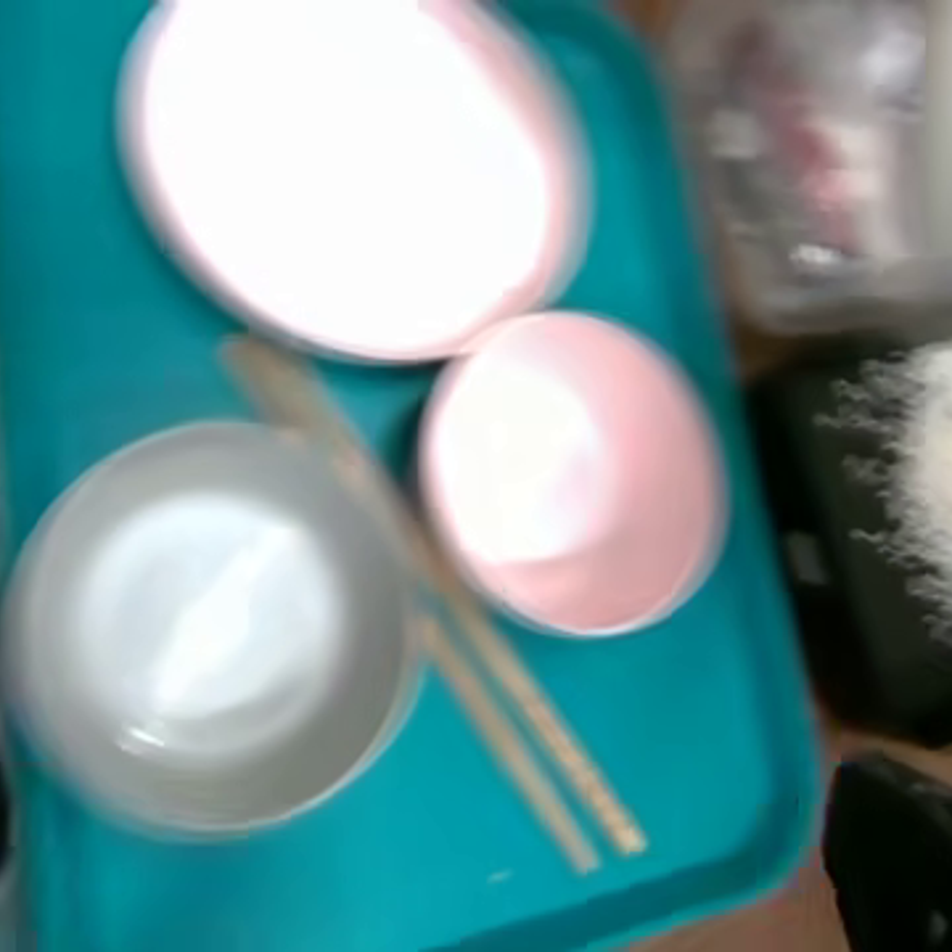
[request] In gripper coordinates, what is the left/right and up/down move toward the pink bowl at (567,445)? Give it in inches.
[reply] 2.3 in to the right; 2.6 in down
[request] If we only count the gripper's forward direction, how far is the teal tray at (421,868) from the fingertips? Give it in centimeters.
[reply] 14.2 cm
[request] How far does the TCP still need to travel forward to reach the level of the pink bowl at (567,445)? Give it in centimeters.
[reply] 23.9 cm
